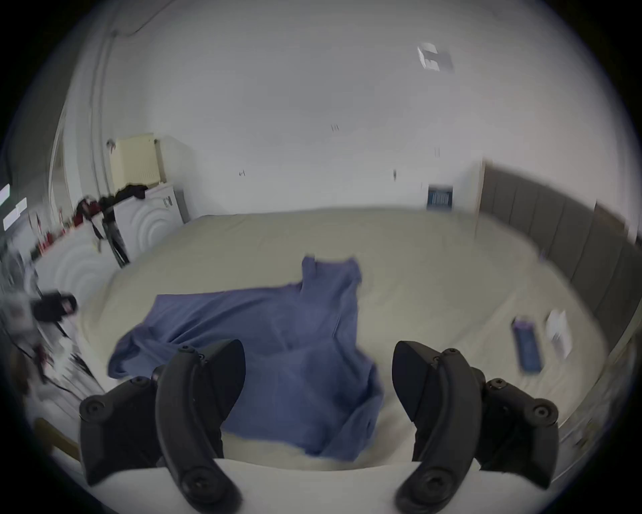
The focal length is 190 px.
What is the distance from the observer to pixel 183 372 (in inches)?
2.04

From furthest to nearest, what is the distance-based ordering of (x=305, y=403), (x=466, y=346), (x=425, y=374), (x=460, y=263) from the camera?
(x=460, y=263), (x=466, y=346), (x=305, y=403), (x=425, y=374)

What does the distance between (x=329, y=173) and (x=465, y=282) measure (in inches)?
36.38

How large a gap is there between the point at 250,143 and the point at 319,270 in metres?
1.020

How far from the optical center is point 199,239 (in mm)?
838

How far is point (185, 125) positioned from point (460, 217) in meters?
1.946

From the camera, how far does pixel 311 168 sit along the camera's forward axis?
106.1 cm

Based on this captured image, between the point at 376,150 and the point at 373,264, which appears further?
the point at 376,150

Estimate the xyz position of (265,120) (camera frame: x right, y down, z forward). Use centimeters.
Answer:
(-34.2, -83.3, 93.7)

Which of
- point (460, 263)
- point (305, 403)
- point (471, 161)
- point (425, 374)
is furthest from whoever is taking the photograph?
point (471, 161)

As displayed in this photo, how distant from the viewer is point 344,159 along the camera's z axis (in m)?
1.009

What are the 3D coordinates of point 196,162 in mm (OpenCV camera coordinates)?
(-939, -712, 1110)

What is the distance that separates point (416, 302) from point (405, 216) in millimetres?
594

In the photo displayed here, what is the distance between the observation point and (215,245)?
2.482ft

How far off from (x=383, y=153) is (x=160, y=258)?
1309 millimetres

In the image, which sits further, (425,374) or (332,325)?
(332,325)

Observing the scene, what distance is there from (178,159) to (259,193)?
81.6cm

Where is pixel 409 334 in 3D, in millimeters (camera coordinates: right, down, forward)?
(178, 155, 335)

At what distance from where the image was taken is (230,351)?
0.296 ft

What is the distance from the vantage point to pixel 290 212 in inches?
41.77

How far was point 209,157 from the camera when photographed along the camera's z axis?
3.562 feet

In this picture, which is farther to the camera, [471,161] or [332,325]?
[471,161]

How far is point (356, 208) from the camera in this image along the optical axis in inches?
40.31
